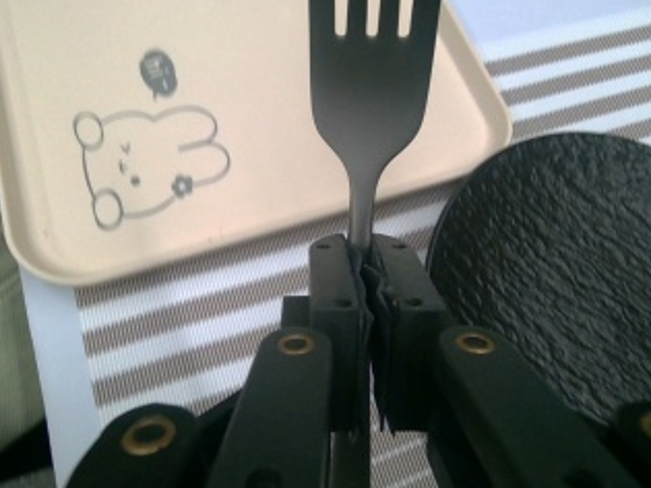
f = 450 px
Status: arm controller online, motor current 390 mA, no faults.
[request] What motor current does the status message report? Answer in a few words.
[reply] 390 mA
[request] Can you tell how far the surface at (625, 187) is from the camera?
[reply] 9.9 inches
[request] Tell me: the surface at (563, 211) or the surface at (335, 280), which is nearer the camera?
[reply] The surface at (335, 280)
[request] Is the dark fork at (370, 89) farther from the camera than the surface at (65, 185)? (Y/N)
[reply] N
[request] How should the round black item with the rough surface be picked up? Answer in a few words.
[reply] Grip it by the rim.
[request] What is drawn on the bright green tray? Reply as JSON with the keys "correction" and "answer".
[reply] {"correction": "The tray is cream, not bright green.", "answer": "A simple cartoon animal with a small speech bubble above it"}
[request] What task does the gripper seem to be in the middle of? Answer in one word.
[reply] Tidying
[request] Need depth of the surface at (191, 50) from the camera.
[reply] 10.2 inches
